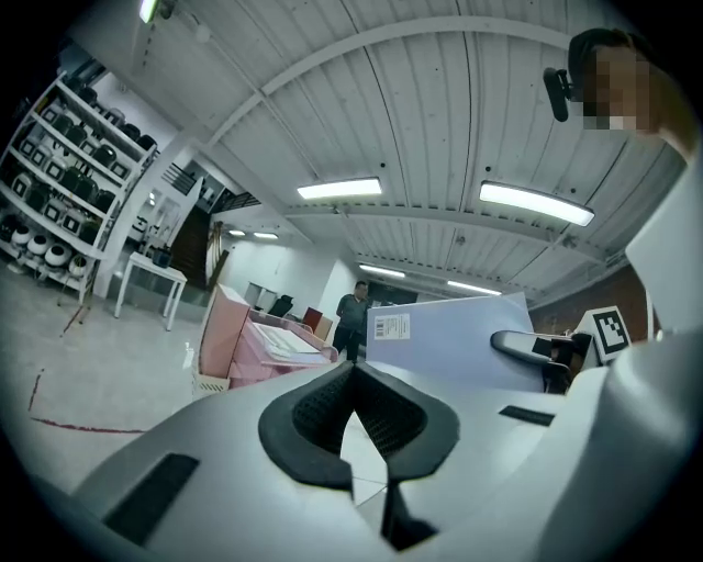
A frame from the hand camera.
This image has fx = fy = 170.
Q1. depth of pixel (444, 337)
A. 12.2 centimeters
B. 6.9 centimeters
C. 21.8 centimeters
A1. C

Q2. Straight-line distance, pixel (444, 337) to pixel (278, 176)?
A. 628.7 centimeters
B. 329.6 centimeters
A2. B

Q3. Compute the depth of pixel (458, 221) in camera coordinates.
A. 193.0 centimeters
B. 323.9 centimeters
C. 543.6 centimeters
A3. A

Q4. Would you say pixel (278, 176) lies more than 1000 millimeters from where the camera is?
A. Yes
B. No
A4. A

